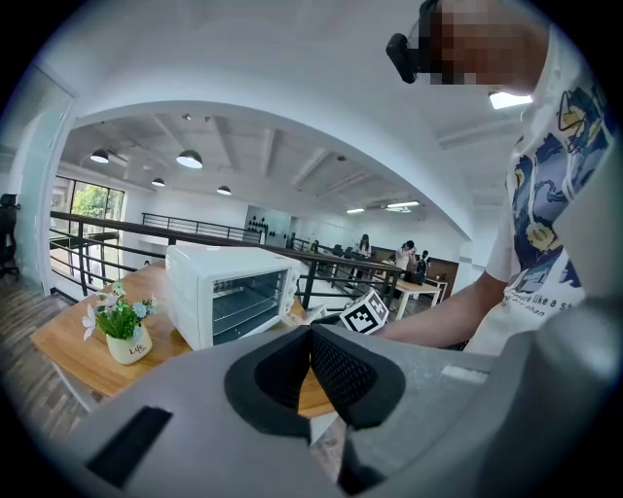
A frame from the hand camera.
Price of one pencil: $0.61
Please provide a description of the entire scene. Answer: A wide-angle view shows a bright indoor space with white walls, hanging lamps and dark railings. In the foreground, a gripper points towards a wooden table with a white countertop oven and a potted plant, while a person in a patterned white shirt stands at the right. Several other people and tables are visible in the background.
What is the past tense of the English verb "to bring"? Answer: The past tense of "to bring" is "brought".
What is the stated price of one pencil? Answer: The stated price of one pencil is $0.61.
distance camera the oven seen at [220, 292] Answer: 56 centimeters
the point at [267, 357] vs the point at [183, 192], which is further away Answer: the point at [183, 192]
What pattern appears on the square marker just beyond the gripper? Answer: Black and white blocks
how far away is the point at [201, 176] from the camera in this shot Answer: 463 centimeters
Tell me the distance from the viewpoint to the point at [278, 356]. Answer: 7 centimeters
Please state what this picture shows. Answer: The picture shows a gripper in front of a wooden table holding a white countertop oven and a small pot of flowers, with a person standing at the right.
